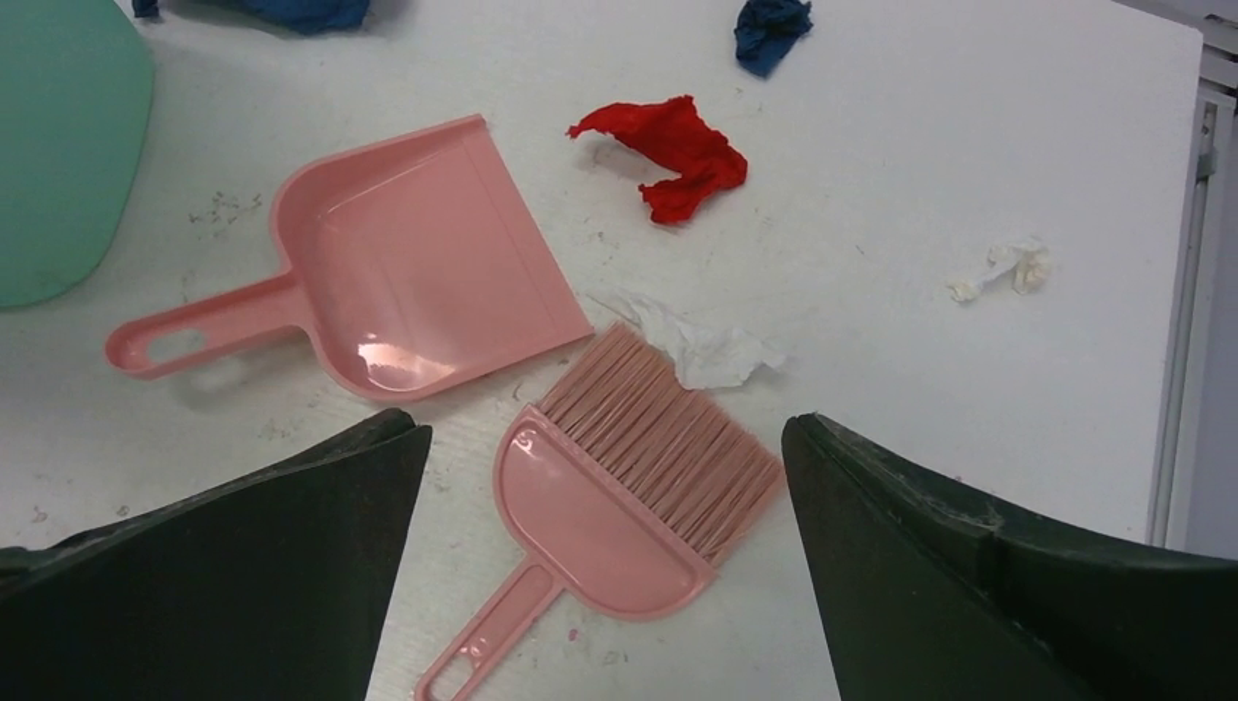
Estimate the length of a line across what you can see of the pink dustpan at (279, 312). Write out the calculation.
Physical size ≈ 20.0 cm
Opposite edges: (125, 371), (532, 218)
Apparent size = √((532 - 125)² + (371 - 218)²) = 435 px
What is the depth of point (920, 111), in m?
0.384
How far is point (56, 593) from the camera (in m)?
0.052
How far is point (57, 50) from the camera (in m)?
0.281
